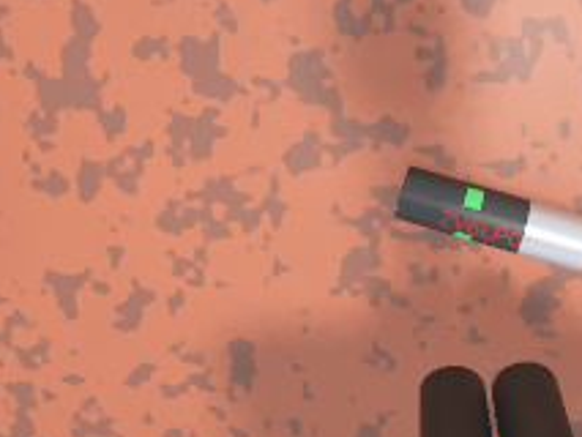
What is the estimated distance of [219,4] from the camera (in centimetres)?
17.8

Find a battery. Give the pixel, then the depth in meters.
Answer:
(498, 219), 0.158 meters

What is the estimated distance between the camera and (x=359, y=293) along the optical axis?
0.619 ft

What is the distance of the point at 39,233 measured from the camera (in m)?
0.212

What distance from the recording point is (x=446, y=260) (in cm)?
17.9
